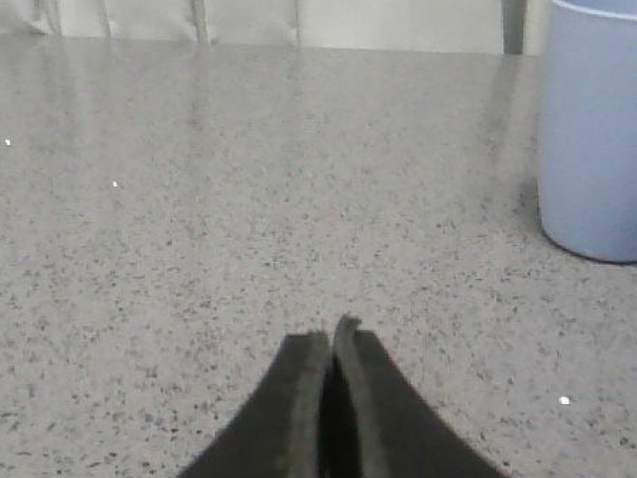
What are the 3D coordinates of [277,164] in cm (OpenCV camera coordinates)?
(-2.4, -4.3, 40.3)

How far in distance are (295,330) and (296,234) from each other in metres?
0.077

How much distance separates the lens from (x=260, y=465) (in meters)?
0.074

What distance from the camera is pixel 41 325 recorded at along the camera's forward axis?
0.259m

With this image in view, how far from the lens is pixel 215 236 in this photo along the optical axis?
323mm

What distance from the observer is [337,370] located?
0.105m

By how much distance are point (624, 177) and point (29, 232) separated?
0.259 m

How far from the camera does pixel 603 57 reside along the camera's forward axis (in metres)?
0.258

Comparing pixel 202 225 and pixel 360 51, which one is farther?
pixel 360 51

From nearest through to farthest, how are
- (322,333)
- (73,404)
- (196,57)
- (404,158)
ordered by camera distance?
1. (322,333)
2. (73,404)
3. (404,158)
4. (196,57)

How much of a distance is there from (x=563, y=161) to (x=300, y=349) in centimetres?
21.9

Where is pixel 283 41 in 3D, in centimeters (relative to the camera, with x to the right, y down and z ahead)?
(-3.3, -18.9, 66.6)

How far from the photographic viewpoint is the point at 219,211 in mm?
345

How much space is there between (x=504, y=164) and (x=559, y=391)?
20.2 centimetres

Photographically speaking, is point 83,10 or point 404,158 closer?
point 404,158

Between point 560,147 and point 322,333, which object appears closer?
point 322,333

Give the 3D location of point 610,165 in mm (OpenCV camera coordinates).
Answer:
(117, -29, 278)

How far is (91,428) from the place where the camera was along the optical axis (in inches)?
8.38

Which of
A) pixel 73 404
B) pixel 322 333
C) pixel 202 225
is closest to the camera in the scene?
pixel 322 333

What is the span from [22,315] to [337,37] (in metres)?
0.477

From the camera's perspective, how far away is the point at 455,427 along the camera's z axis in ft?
0.708

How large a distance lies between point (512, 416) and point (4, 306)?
18.9 centimetres

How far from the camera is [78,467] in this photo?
20.0 centimetres
